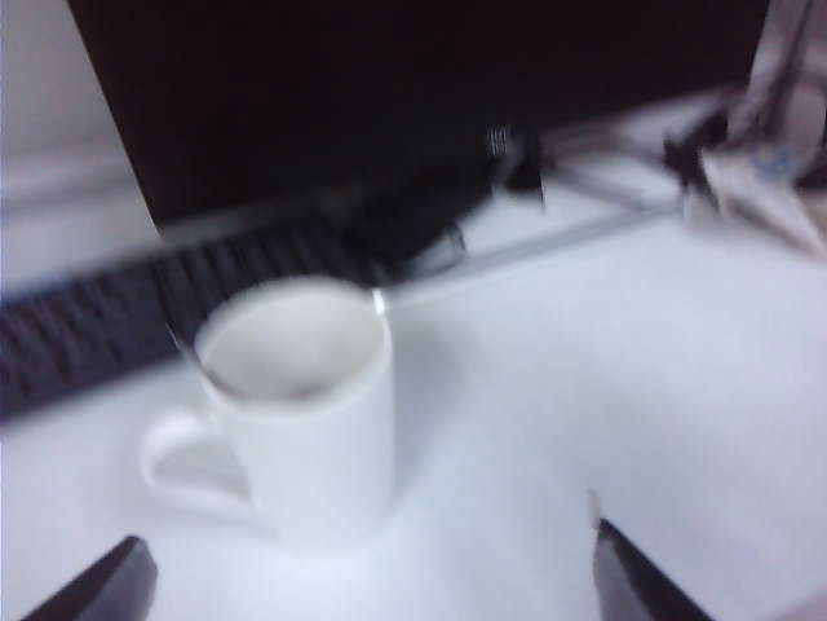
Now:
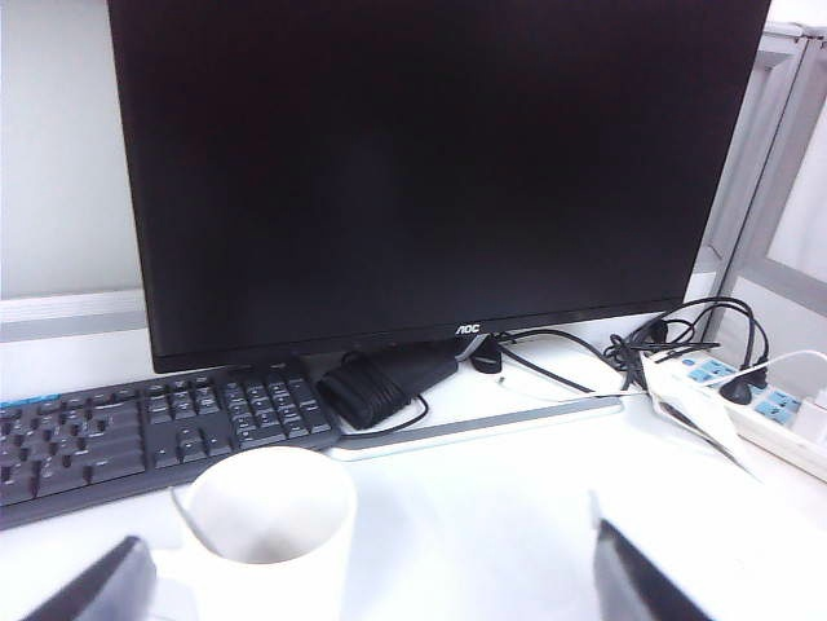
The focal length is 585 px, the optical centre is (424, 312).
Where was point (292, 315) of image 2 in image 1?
[296, 152]
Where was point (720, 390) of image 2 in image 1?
[792, 176]
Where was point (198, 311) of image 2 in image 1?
[189, 160]
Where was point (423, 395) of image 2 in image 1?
[459, 233]
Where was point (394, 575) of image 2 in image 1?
[450, 412]
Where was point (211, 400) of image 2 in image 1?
[230, 261]
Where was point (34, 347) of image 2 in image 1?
[33, 230]
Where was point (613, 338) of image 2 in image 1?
[666, 140]
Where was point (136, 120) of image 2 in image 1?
out of view
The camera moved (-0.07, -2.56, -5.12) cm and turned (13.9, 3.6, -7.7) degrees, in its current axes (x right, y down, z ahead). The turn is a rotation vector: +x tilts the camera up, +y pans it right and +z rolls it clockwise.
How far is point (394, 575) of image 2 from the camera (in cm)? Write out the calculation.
Match in image 1: (450, 412)
Lens distortion: small
With the camera's turn undone = (450, 412) rotated by (-13.9, -3.6, 7.7) degrees = (389, 567)
Shift in y = 567 - 575 = -8 px, too small to triangulate
Depth ≈ 41.2 cm
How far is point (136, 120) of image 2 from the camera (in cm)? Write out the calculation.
Match in image 1: out of view, so can't triangulate
Depth ≈ 37.8 cm
